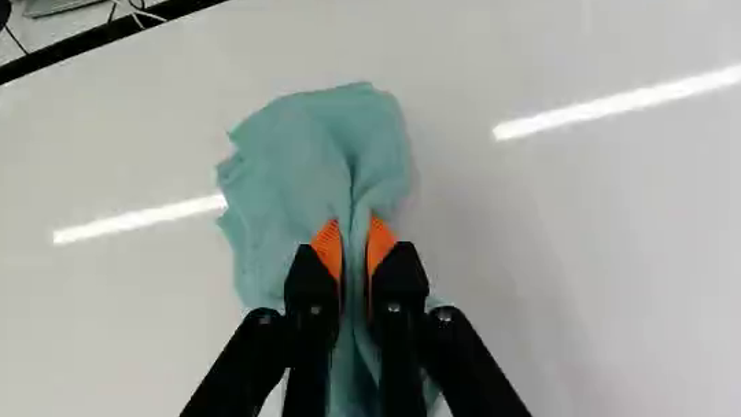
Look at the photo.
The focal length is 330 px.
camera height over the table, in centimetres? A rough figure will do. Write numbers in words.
Twenty-six centimetres

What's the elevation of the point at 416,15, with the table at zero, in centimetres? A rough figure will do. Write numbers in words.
Zero centimetres

